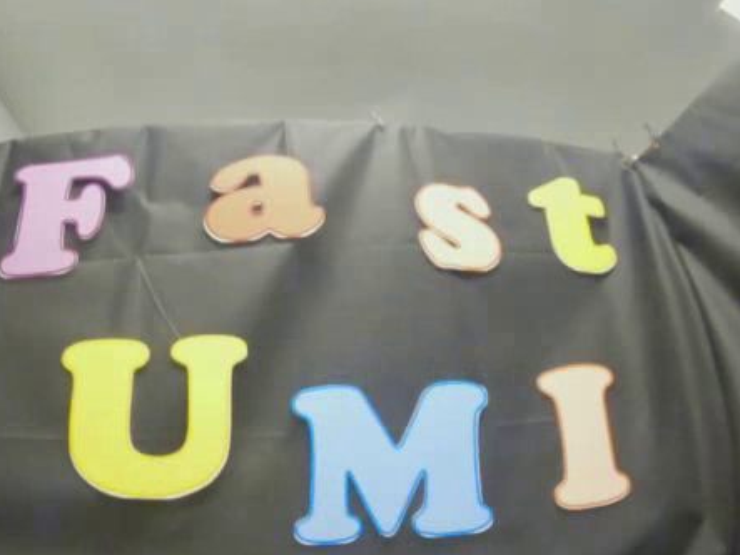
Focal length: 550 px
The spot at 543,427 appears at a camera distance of 101 cm.
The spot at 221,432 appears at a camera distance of 88 cm.
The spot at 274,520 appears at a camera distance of 83 cm.
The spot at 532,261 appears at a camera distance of 121 cm.
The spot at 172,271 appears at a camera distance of 105 cm.
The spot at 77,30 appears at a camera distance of 229 cm.
